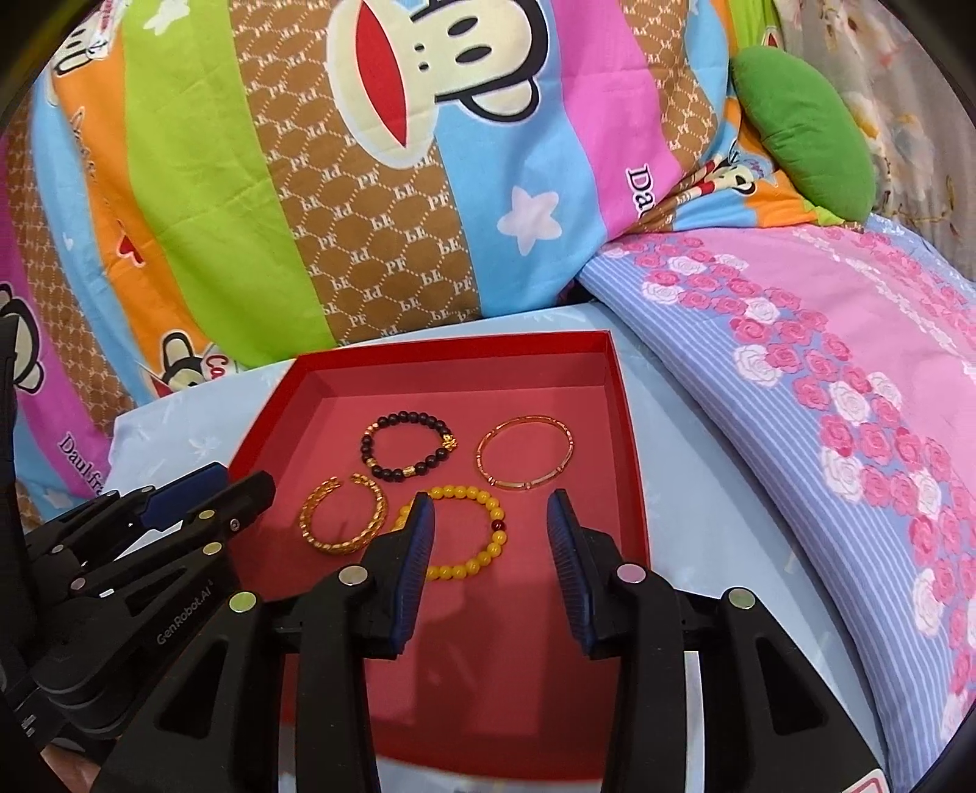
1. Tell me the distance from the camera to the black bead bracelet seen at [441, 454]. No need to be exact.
24 cm
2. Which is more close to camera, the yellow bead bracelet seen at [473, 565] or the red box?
the red box
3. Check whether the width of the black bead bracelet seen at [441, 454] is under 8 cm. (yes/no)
yes
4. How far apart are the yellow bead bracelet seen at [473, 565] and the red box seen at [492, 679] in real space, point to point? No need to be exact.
6 cm
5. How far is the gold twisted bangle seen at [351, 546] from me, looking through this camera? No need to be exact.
20 cm
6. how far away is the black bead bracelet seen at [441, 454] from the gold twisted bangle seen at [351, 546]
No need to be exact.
8 cm
